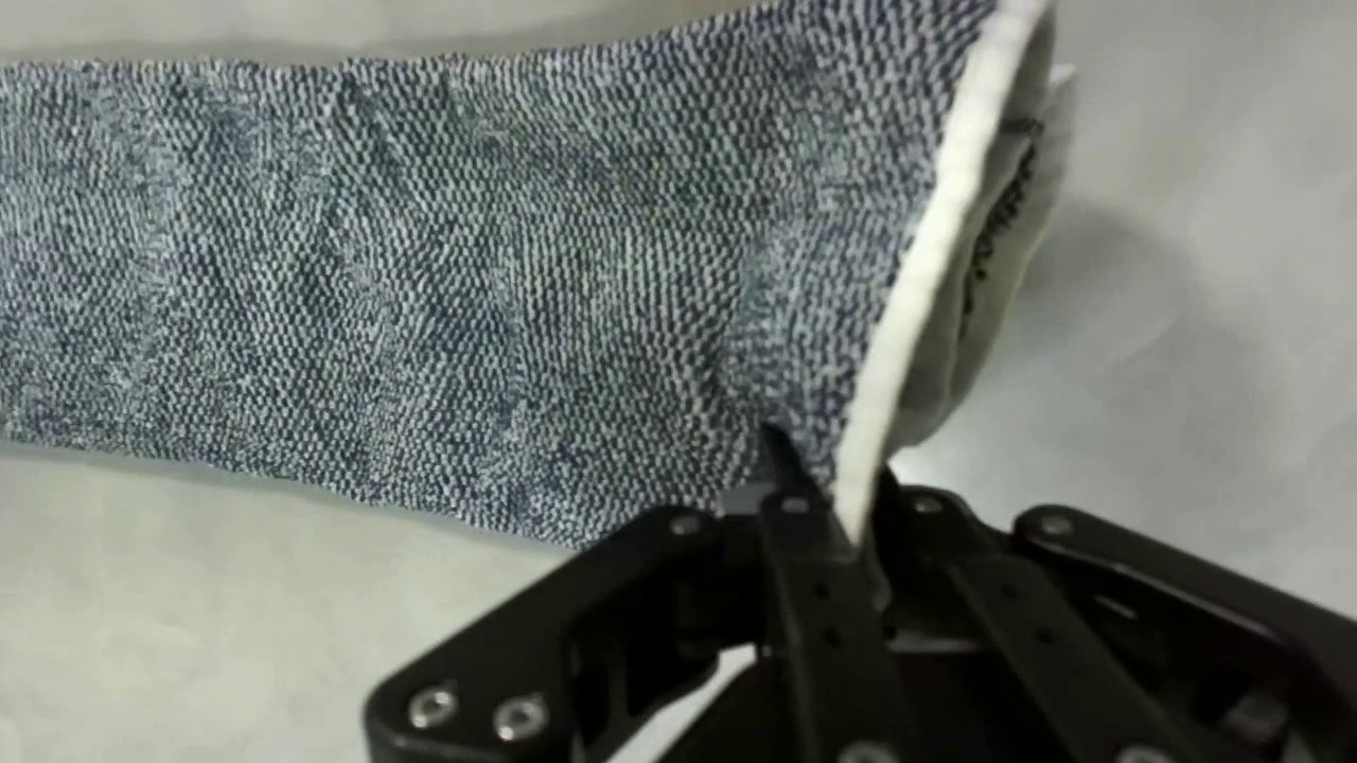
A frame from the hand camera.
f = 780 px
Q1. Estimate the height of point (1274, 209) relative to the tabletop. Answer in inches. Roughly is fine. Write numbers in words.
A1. Zero inches.

